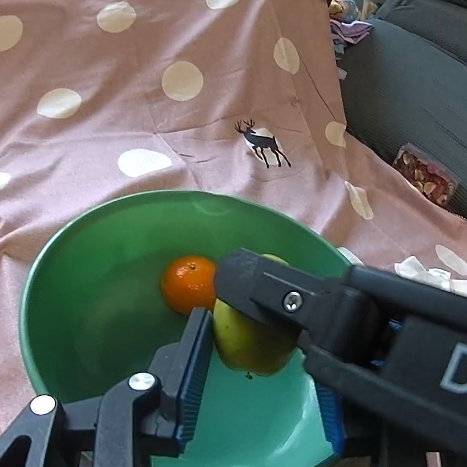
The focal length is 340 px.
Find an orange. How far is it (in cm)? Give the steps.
Pixel: (186, 285)
Endpoints: (187, 315), (188, 255)
Size in the image = sqrt((188 - 187)^2 + (315 - 255)^2) = 60 px
Physical size: about 4.3 cm
Distance = focal length * physical size / size in the image = 340 * 4.3 / 60 = 24.4 cm
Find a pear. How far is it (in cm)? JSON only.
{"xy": [251, 343], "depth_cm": 10.3}
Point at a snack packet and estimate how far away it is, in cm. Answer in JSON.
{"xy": [427, 177], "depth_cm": 53.6}
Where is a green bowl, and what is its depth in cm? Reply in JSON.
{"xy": [71, 315], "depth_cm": 18.5}
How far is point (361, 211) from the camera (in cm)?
47.7
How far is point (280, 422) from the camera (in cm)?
19.5
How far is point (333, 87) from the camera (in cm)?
60.0
